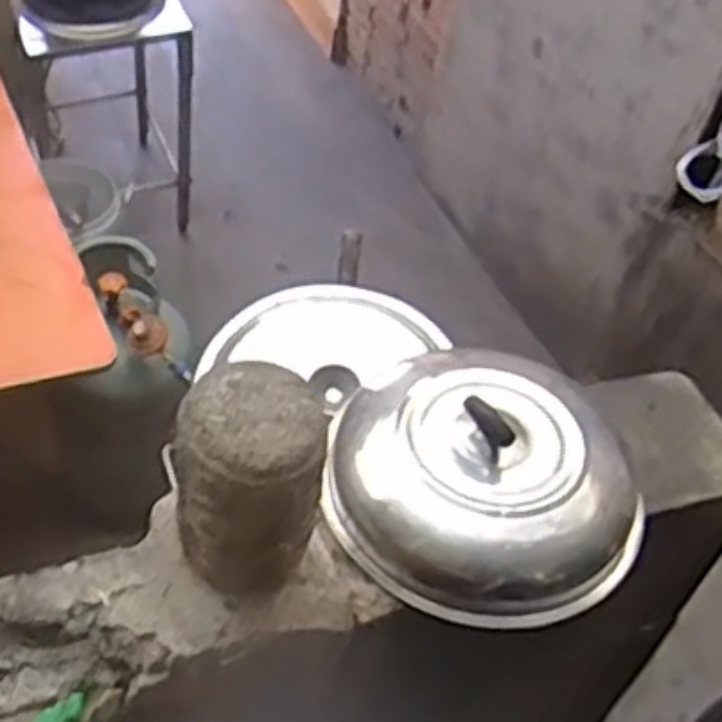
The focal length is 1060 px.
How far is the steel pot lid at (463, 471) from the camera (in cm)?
86.2
